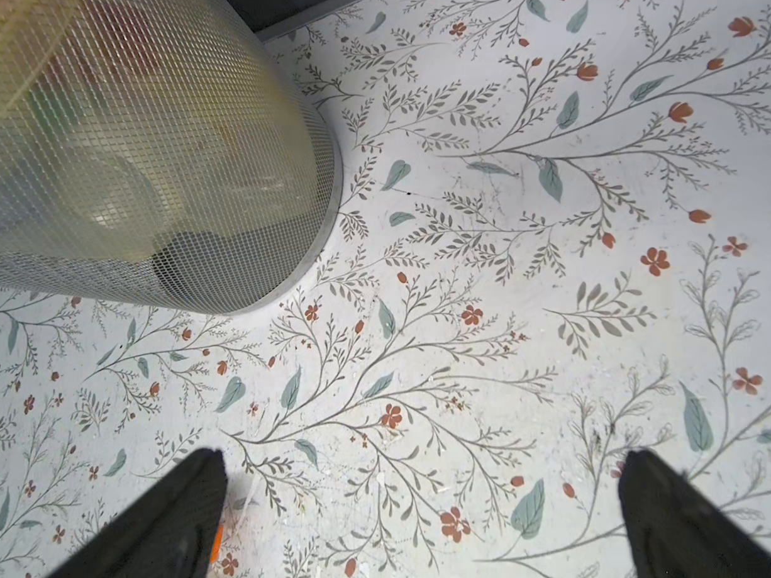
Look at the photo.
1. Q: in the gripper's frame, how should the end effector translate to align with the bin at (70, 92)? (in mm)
153 left, 58 up
